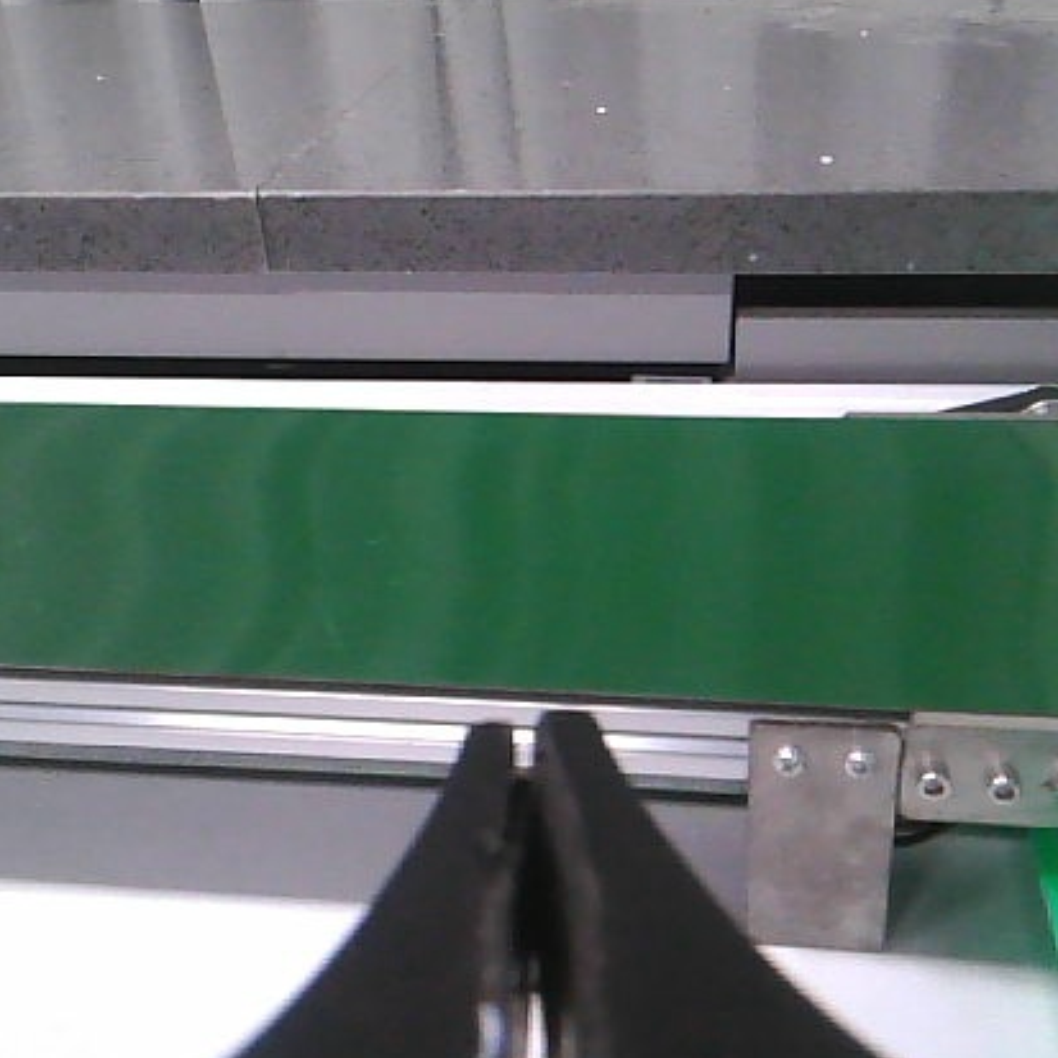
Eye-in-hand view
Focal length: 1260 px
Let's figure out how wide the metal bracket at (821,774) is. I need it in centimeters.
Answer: 3.3 cm
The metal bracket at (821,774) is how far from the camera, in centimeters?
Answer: 29.3 cm
